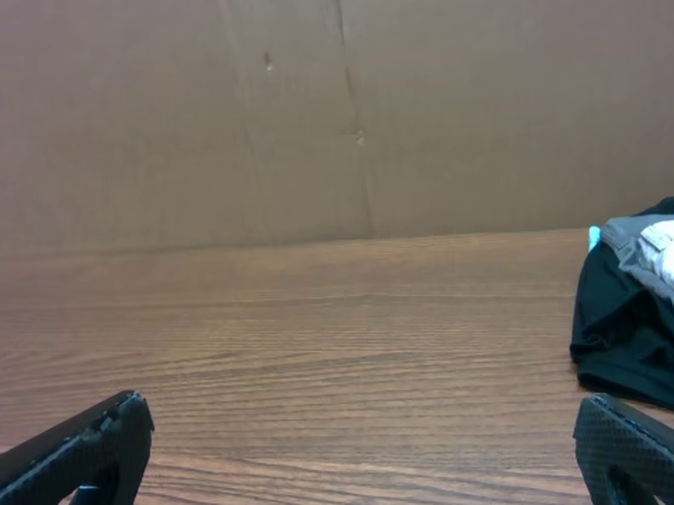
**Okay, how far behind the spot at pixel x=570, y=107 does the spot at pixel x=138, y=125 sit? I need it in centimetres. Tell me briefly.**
About 10.9cm.

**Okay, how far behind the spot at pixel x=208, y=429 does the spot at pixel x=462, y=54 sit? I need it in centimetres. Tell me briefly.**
About 17.6cm.

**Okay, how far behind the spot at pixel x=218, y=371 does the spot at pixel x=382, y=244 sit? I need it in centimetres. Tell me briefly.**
About 19.8cm.

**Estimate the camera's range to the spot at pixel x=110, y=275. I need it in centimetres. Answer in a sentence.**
I'd say 66.9cm.

